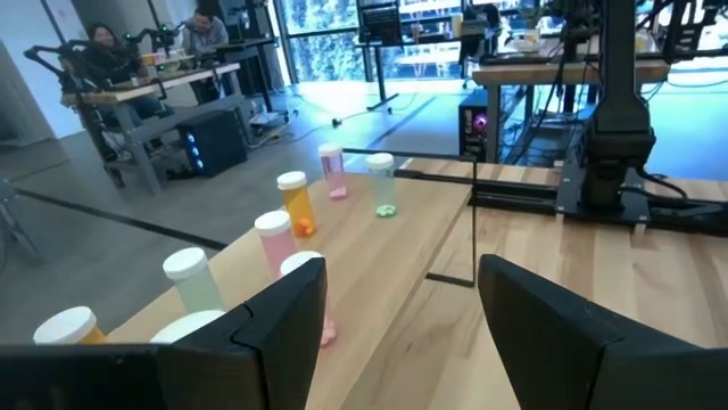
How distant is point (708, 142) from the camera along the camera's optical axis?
2.423m

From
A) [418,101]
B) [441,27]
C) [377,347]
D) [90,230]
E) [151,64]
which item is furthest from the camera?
[418,101]

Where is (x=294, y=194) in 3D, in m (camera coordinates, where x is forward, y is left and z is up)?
(0.351, 0.070, 0.014)

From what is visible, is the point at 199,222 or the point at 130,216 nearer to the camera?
the point at 199,222

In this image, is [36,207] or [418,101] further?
[418,101]

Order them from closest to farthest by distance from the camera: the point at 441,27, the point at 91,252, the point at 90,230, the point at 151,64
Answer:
1. the point at 91,252
2. the point at 90,230
3. the point at 151,64
4. the point at 441,27

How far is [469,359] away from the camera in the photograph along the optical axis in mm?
392

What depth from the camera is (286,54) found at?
16.143ft

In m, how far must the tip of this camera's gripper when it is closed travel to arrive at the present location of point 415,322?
0.360

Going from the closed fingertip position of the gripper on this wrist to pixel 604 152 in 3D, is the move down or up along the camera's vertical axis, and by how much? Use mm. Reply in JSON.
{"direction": "up", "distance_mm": 100}

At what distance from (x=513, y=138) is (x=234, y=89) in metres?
2.611

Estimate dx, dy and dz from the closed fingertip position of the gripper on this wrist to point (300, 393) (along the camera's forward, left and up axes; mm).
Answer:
(-28, 25, -22)

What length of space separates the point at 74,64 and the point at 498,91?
10.197 feet

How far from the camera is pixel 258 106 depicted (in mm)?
4213

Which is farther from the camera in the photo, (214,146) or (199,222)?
(214,146)

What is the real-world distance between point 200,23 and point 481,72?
2799 mm

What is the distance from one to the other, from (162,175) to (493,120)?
113.10 inches

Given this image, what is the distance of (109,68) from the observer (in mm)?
2850

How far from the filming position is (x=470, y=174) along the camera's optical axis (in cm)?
77.7

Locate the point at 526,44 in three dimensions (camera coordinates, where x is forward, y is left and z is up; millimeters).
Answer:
(2002, -866, 894)

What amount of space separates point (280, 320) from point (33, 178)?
5040mm

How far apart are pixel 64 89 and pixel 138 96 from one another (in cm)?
68.2

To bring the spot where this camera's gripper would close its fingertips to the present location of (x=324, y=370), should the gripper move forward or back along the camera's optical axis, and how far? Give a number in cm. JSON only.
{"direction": "forward", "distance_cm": 12.0}

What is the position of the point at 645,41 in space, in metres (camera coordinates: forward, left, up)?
(1.813, -1.381, 0.830)

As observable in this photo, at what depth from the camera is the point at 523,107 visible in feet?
9.512

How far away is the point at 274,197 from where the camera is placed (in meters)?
2.667

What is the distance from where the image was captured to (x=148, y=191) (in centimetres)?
306.7
